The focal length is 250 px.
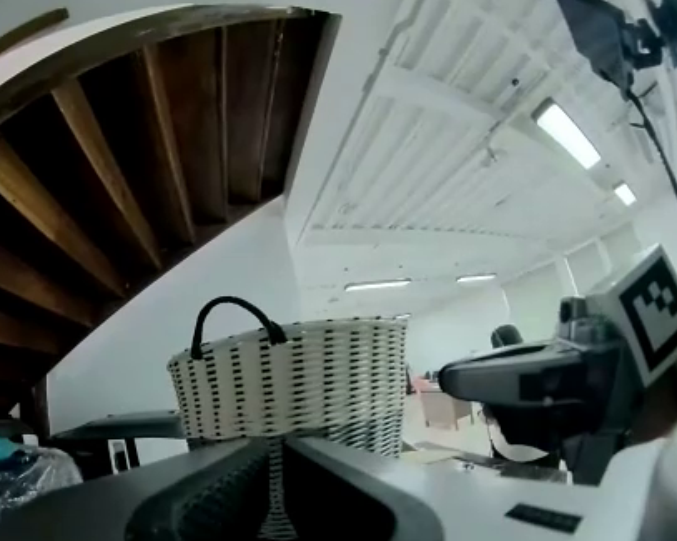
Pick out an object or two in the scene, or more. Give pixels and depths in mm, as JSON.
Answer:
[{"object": "white woven basket", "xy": [301, 382], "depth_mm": 280}, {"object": "wooden staircase", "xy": [74, 200], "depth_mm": 626}]

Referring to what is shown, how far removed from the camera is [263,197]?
178.5 centimetres

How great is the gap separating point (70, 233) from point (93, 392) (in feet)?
3.364

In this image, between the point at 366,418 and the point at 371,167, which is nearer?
the point at 366,418

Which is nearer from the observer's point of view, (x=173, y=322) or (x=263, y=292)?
(x=173, y=322)

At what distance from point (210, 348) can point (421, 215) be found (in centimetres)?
303.3

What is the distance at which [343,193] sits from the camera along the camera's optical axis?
2.272m

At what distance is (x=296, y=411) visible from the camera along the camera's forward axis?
0.269 meters

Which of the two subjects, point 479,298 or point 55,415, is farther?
point 479,298

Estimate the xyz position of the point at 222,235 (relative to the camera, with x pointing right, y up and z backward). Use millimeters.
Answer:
(-773, 258, -1586)

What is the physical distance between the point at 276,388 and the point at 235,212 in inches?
63.79

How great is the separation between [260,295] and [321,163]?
92.9cm

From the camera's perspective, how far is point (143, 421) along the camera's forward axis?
2.251 feet

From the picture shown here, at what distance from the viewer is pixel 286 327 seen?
0.293 metres

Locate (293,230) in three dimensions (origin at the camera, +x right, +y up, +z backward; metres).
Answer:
(-0.376, 0.350, -2.157)

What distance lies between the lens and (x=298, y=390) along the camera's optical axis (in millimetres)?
277

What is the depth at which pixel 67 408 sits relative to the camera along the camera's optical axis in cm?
81.8

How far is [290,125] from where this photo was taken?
4.586ft
